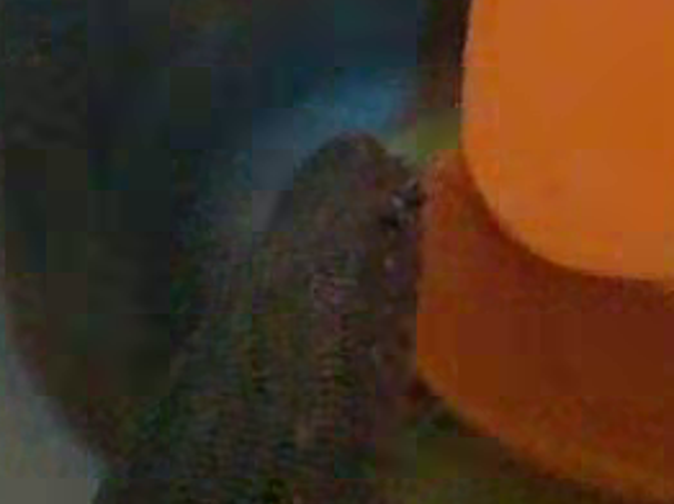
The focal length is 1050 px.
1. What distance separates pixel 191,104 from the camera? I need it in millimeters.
About 399 millimeters.
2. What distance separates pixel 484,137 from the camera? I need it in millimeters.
About 307 millimeters.
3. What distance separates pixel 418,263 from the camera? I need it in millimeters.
About 93 millimeters.
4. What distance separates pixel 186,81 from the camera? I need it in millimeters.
About 394 millimeters.
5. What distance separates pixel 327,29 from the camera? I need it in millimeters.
About 429 millimeters.
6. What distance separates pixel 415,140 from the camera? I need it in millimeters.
About 446 millimeters.
